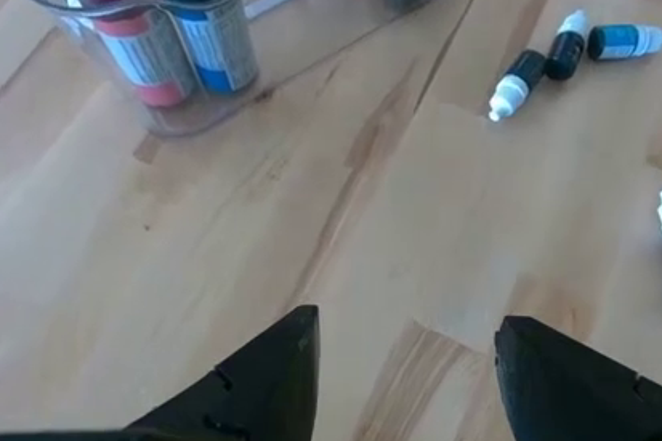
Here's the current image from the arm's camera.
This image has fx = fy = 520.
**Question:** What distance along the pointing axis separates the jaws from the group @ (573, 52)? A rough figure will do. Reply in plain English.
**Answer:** In the gripper's forward direction, the gap from the tips to the group @ (573, 52) measures 0.23 m.

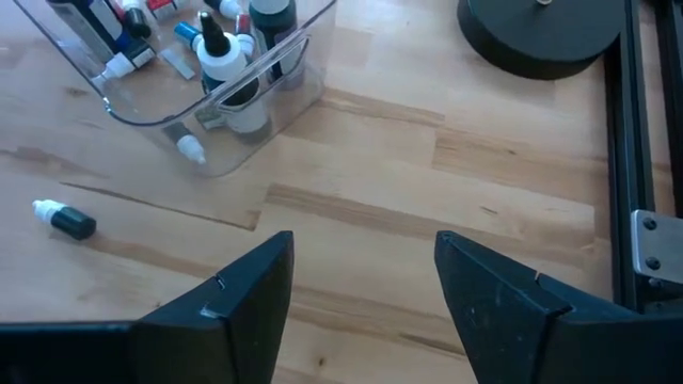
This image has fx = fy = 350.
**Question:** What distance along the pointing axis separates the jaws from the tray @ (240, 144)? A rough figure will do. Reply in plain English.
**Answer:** In the gripper's forward direction, the gap from the tips to the tray @ (240, 144) measures 0.20 m.

